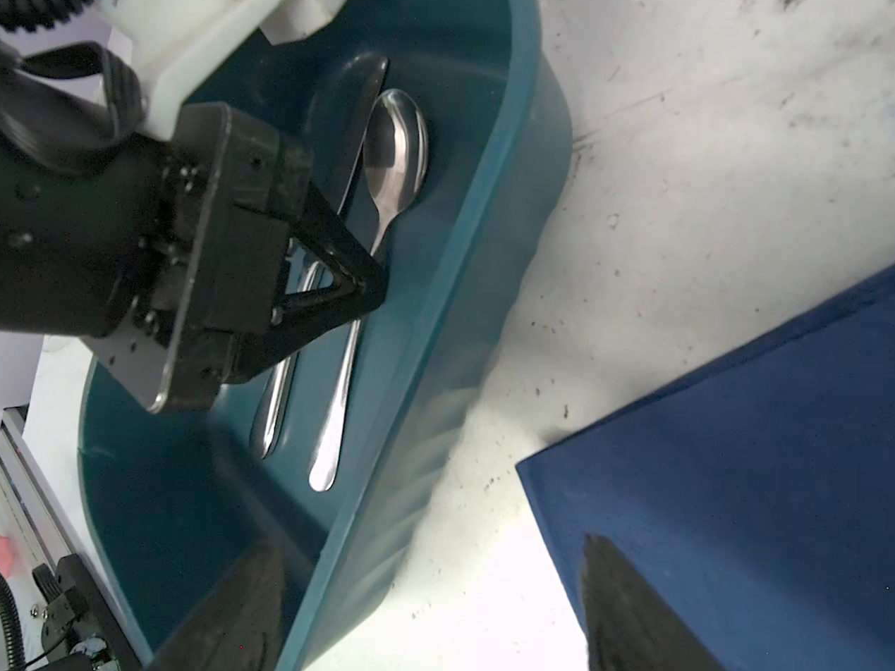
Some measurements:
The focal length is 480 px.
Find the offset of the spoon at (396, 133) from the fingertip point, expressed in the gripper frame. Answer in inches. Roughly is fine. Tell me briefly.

Should be 0 in to the left, 2 in up and 6 in forward.

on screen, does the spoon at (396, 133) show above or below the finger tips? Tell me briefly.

The spoon at (396, 133) appears above the finger tips in the picture.

